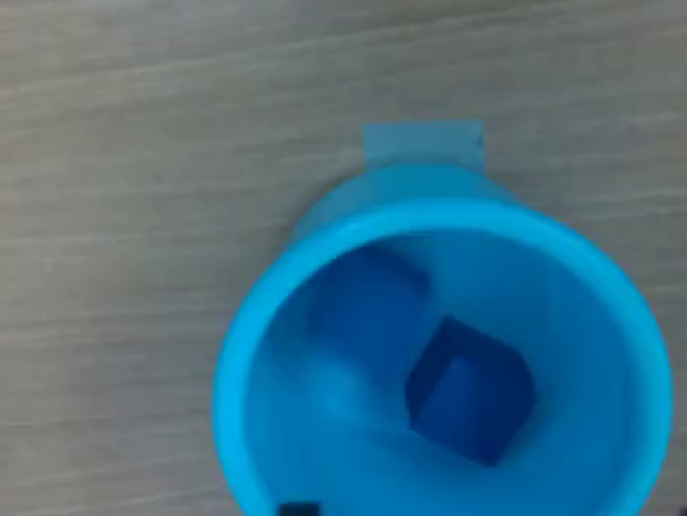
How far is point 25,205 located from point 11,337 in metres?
0.04

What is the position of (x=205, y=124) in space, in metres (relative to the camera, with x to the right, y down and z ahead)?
(-0.039, -0.037, 0.260)

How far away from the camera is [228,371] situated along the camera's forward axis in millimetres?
201

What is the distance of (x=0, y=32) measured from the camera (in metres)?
0.25

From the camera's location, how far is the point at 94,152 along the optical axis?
0.26m

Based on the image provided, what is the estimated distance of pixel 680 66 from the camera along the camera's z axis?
255 millimetres

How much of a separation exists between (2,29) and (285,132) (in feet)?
0.27

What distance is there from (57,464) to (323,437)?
0.09m

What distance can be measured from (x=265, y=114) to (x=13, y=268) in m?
0.09

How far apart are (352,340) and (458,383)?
31 millimetres

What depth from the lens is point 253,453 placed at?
0.689 ft

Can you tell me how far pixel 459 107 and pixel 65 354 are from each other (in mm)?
138

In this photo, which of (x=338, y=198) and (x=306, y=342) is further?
(x=306, y=342)

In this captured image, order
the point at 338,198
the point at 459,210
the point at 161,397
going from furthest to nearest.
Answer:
the point at 161,397 > the point at 338,198 > the point at 459,210

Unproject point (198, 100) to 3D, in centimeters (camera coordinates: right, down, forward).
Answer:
(-4.1, -4.4, 25.8)

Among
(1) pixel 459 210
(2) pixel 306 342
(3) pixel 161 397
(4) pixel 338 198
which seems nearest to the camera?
(1) pixel 459 210

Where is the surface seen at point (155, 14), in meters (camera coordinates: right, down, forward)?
(-0.051, -0.066, 0.250)

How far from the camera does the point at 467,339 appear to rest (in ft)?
0.87

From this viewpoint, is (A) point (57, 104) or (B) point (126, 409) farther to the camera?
(B) point (126, 409)

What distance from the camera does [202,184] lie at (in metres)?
0.27

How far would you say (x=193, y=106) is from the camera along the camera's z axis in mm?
259

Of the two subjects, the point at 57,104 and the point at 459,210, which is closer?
the point at 459,210

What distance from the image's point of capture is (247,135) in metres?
0.26
